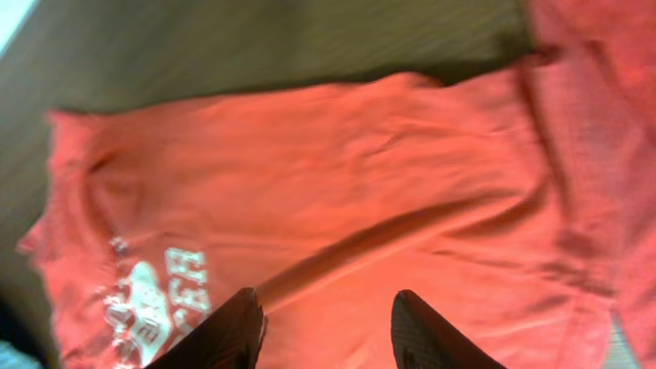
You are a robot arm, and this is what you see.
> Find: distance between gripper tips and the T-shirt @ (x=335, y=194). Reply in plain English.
Estimated at 0.169 m.
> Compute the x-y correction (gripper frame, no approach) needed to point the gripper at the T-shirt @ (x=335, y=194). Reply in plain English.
It's 0.007 m to the right and 0.045 m down in the gripper's frame.
